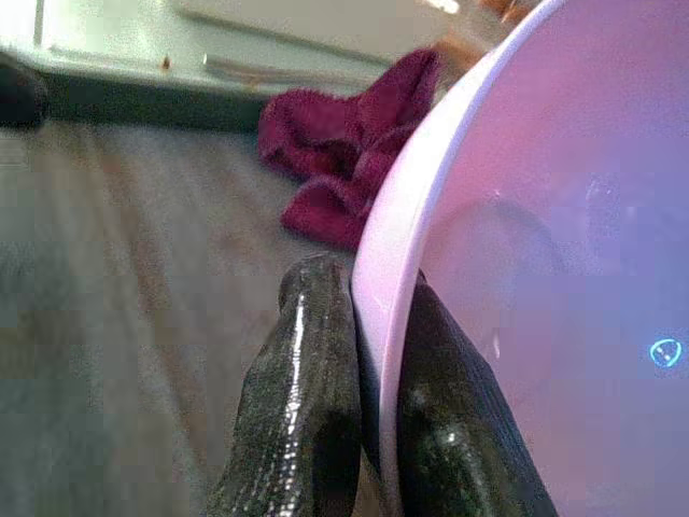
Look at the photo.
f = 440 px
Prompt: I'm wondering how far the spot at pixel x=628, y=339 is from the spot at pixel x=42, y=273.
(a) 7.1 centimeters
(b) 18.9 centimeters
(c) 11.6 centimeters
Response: b

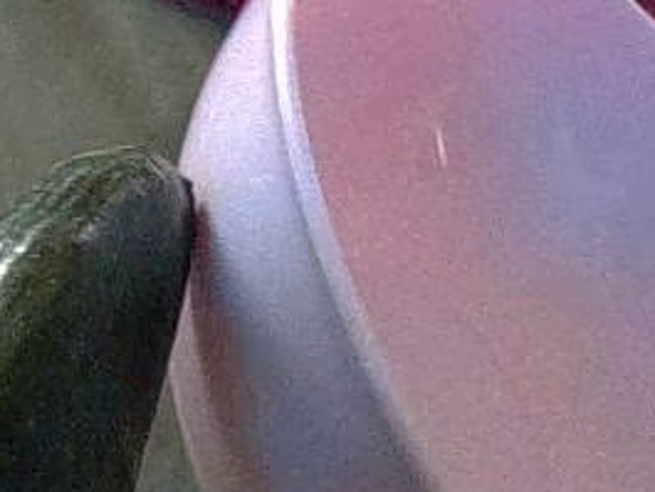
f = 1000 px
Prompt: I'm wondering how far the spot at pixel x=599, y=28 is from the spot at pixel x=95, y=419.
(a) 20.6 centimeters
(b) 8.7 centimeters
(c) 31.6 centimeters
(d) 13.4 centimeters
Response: d

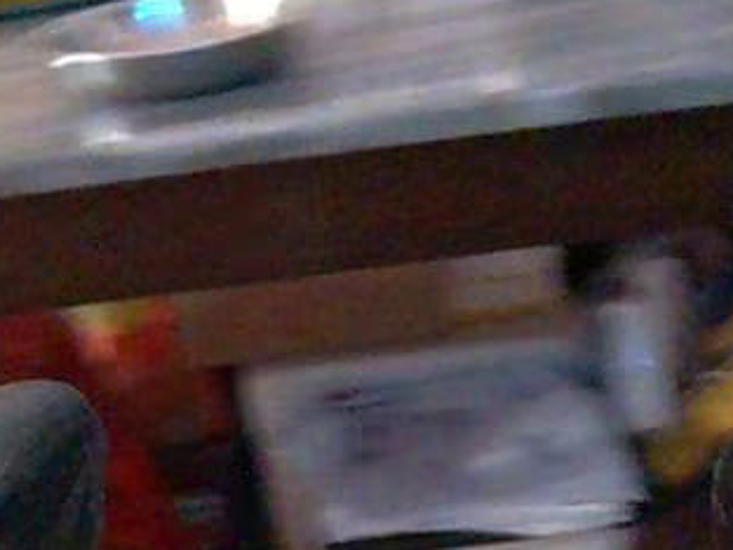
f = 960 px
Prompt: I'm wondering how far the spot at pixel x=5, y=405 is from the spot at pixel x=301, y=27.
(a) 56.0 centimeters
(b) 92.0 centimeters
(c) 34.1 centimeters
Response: a

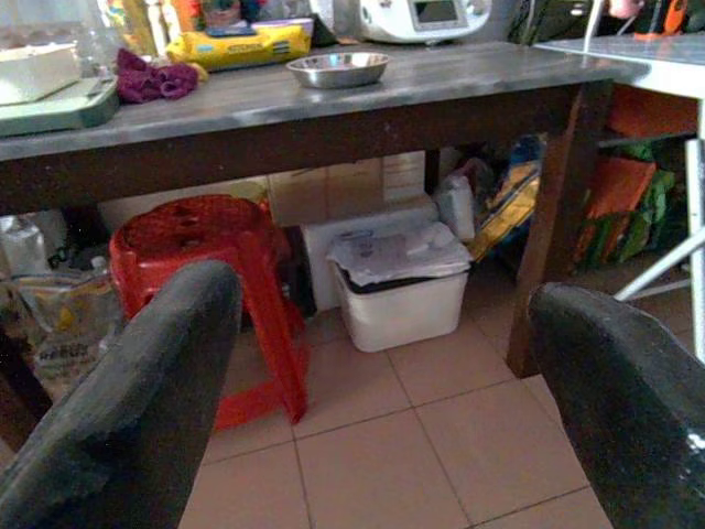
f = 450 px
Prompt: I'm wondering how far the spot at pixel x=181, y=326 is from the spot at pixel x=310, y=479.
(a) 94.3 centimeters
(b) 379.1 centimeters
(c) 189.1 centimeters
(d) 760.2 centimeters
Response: a

